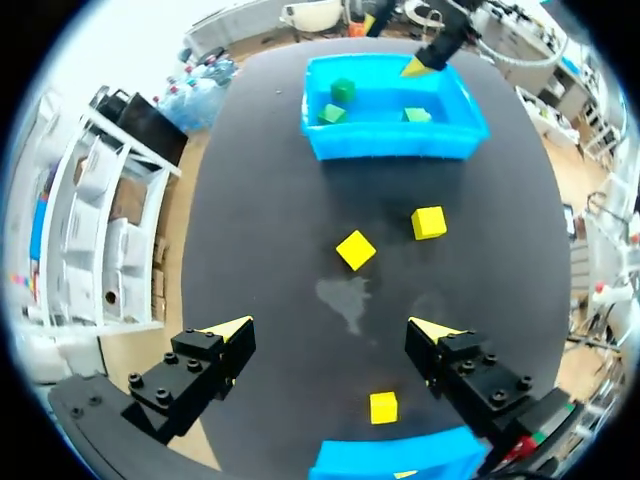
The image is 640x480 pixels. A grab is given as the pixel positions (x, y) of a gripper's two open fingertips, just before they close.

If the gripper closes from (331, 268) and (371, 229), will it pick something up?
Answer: Yes

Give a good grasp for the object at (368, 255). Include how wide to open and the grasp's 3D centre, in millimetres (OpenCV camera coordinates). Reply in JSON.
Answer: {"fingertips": [[339, 268], [372, 237]], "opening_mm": 52, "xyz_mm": [30, 10, 239]}

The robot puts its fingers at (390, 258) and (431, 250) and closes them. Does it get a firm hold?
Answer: No

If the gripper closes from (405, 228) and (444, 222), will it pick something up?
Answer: Yes

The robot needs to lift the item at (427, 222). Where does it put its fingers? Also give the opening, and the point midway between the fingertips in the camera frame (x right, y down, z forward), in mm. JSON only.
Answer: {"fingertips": [[401, 215], [448, 235]], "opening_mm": 65, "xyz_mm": [115, -22, 233]}

